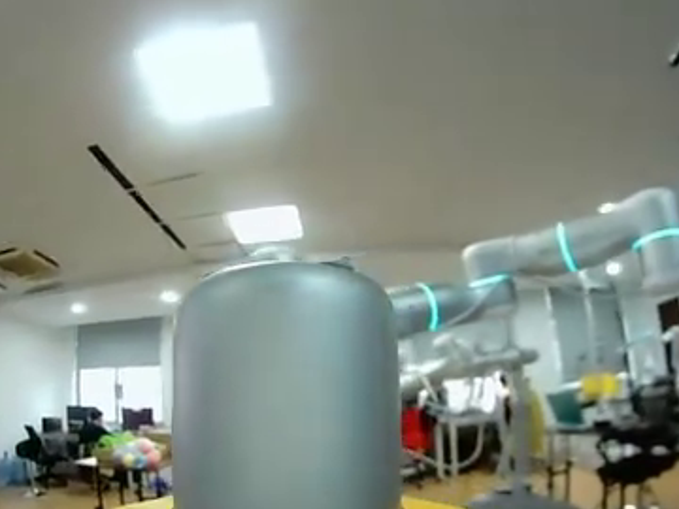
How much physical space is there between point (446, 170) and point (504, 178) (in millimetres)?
552

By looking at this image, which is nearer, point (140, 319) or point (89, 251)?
point (89, 251)

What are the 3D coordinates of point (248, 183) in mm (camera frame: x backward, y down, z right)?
(-2911, -543, -667)

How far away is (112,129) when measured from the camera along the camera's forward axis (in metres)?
2.054

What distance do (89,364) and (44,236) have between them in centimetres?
270.8

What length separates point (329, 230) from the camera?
149.54 inches

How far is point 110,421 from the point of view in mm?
4467

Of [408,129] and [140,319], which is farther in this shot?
[140,319]

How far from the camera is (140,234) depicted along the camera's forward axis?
10.941ft

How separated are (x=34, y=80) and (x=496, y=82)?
2535mm

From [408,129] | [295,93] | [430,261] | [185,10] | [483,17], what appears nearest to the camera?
[185,10]

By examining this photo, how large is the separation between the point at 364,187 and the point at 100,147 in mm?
1959

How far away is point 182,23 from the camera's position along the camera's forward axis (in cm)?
154.9

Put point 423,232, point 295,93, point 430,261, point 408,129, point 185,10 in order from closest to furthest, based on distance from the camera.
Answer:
1. point 185,10
2. point 295,93
3. point 408,129
4. point 423,232
5. point 430,261

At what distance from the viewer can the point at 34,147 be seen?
6.374ft

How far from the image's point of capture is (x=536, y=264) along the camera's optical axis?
747 millimetres

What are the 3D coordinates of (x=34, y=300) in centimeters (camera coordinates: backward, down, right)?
(-394.3, 40.5, -379.5)

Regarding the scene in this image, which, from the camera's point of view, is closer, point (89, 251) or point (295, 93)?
point (295, 93)

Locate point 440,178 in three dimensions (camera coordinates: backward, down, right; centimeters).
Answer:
(-309.9, -62.7, 80.4)

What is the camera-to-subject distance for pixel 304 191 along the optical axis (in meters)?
3.126

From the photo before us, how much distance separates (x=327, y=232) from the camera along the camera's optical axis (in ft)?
12.657

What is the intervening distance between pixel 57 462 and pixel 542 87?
6.247m

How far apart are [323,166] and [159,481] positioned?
13.806ft
